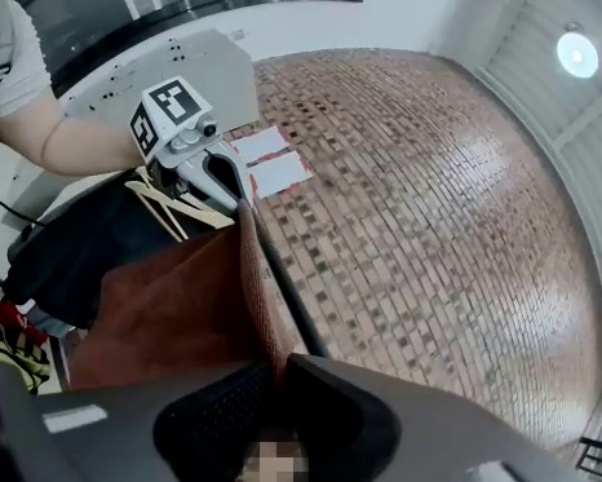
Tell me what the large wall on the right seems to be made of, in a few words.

Bricks

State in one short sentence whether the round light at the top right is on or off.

The round light is on.

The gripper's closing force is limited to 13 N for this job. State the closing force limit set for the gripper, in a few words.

13 N

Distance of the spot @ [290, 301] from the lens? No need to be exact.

It's 0.28 m away.

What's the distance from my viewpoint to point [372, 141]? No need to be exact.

Roughly 1.15 m.

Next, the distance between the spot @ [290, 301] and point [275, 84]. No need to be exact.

approx 1.72 m

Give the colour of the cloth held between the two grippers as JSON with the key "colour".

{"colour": "reddish brown"}

